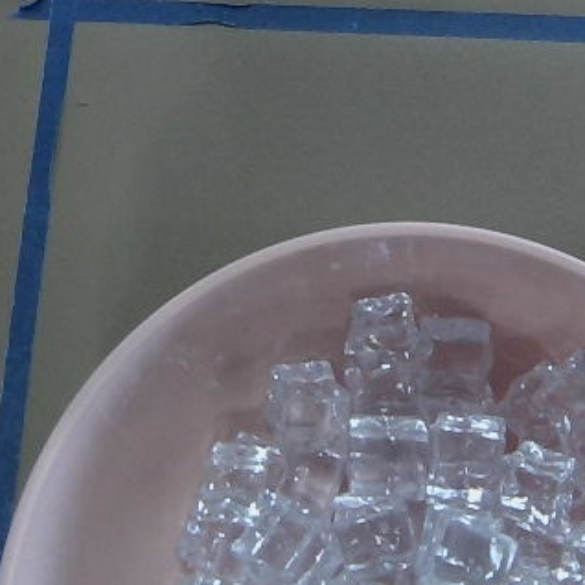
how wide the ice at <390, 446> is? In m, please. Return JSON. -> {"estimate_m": 0.023}
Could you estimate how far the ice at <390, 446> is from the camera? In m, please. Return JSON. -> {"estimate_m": 0.260}
